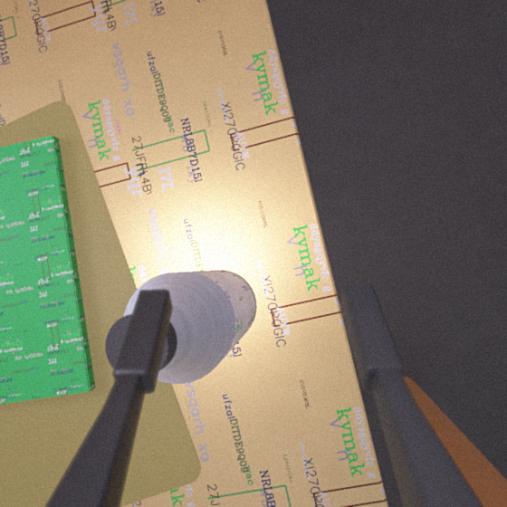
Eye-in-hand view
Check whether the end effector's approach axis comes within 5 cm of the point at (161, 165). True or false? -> false
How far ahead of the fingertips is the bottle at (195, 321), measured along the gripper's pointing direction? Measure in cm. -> Looks like 6.4 cm.
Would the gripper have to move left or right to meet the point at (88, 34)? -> For the point at (88, 34), it's left.
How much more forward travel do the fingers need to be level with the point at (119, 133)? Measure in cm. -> About 29.1 cm.
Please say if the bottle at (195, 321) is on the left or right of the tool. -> Should be left.
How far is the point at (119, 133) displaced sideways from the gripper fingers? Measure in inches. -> Best guess: 5.0 in to the left.
